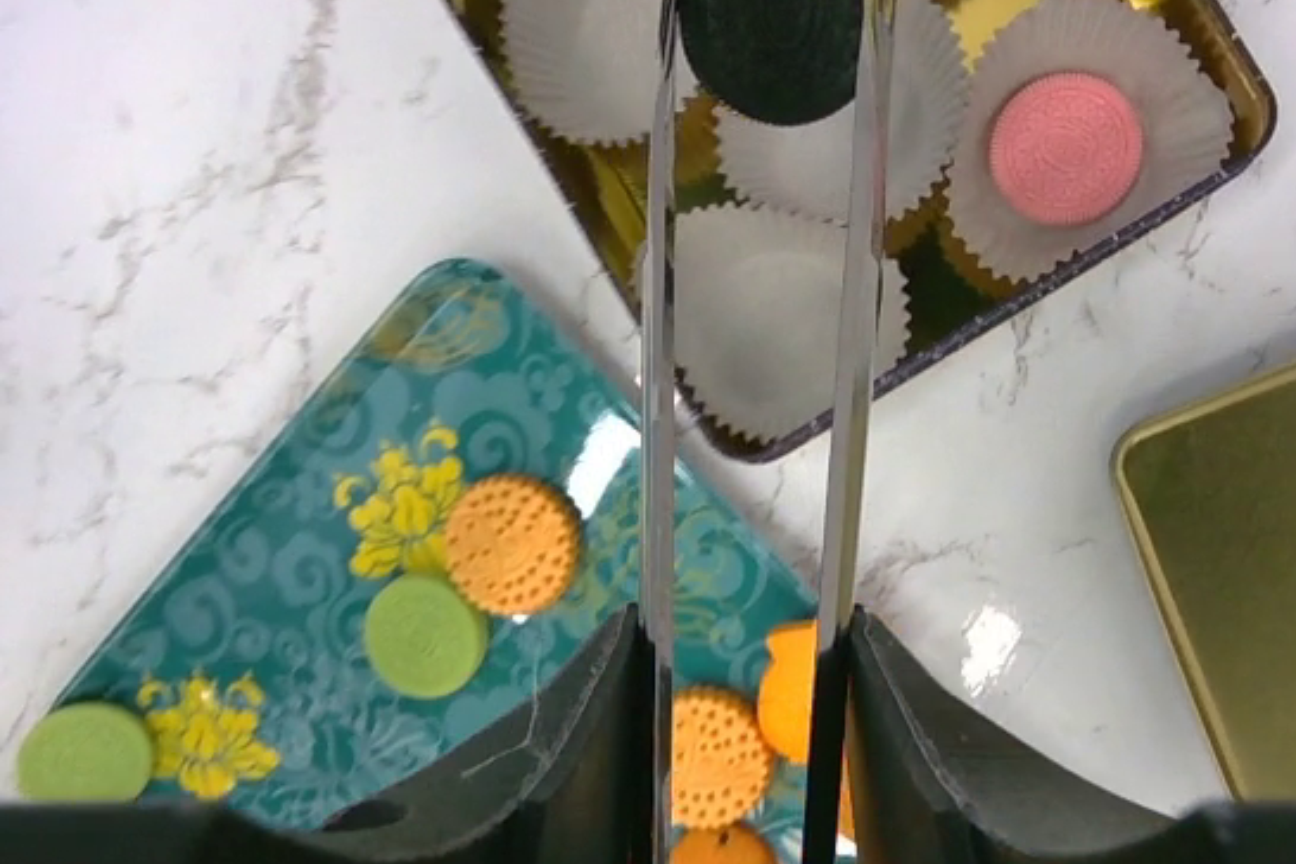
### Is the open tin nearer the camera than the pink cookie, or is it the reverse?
The open tin.

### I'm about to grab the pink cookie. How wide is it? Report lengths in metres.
0.044 meters.

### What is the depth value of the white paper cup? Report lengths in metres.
0.298 meters.

